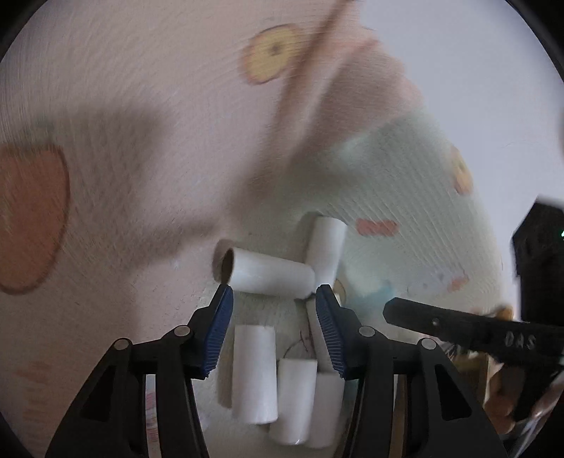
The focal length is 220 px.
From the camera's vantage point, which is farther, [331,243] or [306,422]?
[331,243]

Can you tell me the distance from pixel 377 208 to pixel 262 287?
16.7 cm

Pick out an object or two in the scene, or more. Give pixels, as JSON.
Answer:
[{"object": "pale cartoon-print cloth", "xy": [116, 197]}]

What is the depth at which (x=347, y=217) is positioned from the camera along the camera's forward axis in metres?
0.26

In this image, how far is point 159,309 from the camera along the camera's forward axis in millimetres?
143

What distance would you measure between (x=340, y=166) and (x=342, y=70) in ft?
0.34

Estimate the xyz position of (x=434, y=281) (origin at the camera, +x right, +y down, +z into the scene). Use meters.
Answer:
(0.268, 0.077, 0.297)

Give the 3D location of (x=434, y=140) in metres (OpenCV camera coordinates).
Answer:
(0.167, -0.103, 0.171)

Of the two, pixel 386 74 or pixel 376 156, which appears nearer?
pixel 386 74

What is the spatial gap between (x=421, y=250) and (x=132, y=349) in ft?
1.10

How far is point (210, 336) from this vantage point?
0.08 meters

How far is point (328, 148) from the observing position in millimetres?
210

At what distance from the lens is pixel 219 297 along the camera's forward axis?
0.355 feet

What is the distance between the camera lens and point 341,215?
25.9 cm

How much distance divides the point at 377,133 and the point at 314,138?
6.7 cm

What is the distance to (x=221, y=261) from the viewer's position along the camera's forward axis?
195 mm

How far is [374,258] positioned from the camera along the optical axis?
0.29m
